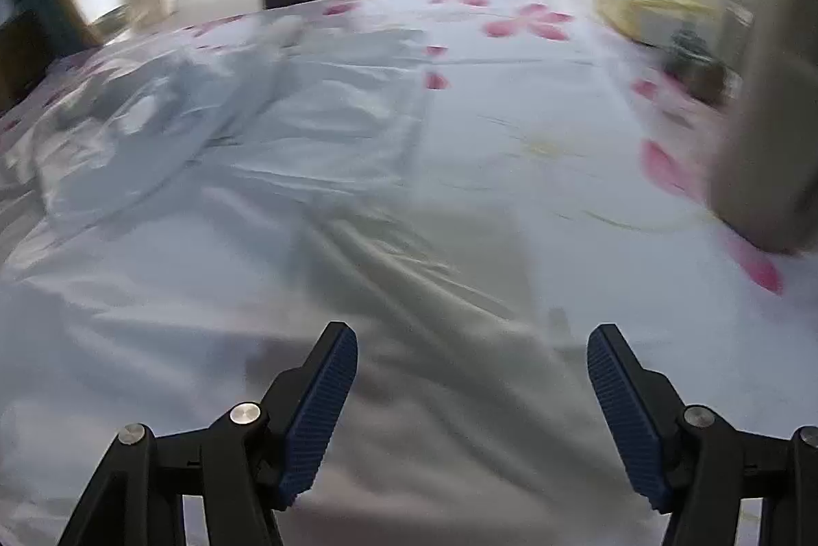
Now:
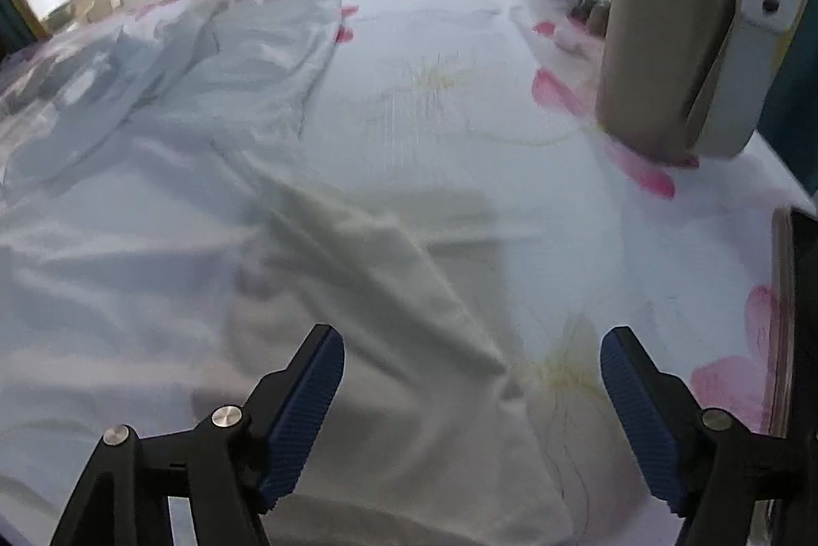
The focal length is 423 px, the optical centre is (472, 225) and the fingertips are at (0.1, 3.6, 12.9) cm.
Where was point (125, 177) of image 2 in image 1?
[195, 230]
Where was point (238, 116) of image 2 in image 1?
[332, 176]
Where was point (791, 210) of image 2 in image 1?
out of view
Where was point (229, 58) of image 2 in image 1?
[311, 100]
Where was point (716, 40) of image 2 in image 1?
out of view
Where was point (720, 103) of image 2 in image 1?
out of view
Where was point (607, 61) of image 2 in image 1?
[727, 145]
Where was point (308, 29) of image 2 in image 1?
[397, 72]
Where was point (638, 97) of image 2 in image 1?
[758, 190]
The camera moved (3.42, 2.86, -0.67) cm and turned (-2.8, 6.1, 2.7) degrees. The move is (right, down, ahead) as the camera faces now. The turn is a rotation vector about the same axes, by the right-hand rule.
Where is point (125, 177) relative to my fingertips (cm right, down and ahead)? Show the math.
Match in image 1: (195, 230)
Lens distortion: too large to triangulate
Depth ≈ 17.8 cm
Right of the camera ≈ -19.6 cm
Down from the camera ≈ -2.7 cm
From the fingertips = (right, down, depth) - fingertips = (-19.6, -2.7, 17.8) - (0.1, 3.6, 12.9) = (-19.7, -6.3, 4.9) cm
Between the fingers? no
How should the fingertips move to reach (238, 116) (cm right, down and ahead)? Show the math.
Match in image 1: (332, 176)
Lens distortion: too large to triangulate
Depth ≈ 20.3 cm
Right of the camera ≈ -13.0 cm
Down from the camera ≈ -6.0 cm
From the fingertips = (right, down, depth) - fingertips = (-13.0, -6.0, 20.3) - (0.1, 3.6, 12.9) = (-13.1, -9.6, 7.4) cm
Between the fingers? no
